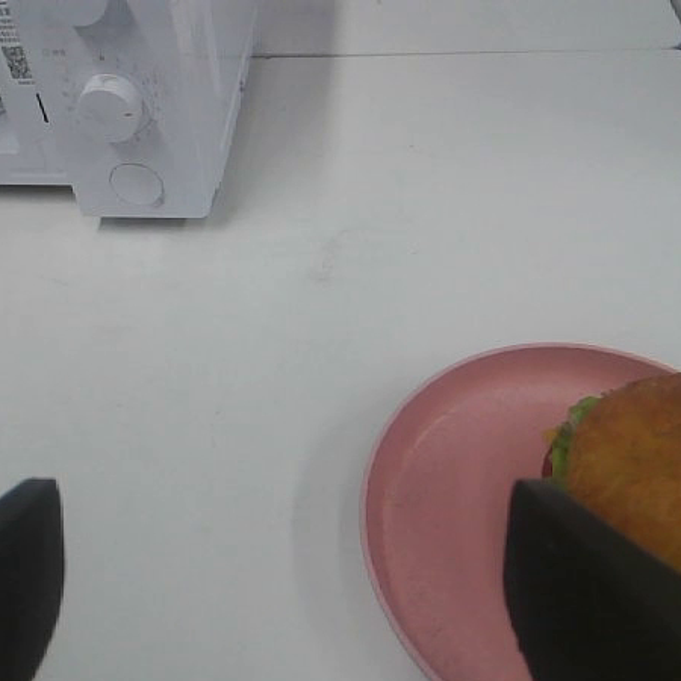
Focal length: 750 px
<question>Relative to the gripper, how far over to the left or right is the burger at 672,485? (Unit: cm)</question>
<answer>The left/right gap between the gripper fingers and the burger at 672,485 measures 14 cm to the right.</answer>
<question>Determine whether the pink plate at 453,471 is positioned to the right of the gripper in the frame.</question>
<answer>Yes.</answer>
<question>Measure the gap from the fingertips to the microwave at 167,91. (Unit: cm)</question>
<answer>The microwave at 167,91 sits 39 cm from the gripper's fingertips.</answer>
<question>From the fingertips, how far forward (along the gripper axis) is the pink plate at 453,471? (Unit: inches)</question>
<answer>Looking down the gripper's axis, the fingertips are behind the pink plate at 453,471 by 9 in.</answer>
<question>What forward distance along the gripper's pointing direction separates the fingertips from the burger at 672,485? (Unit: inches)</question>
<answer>Along the tool axis, the burger at 672,485 sits beyond the tool tip by 5 in.</answer>
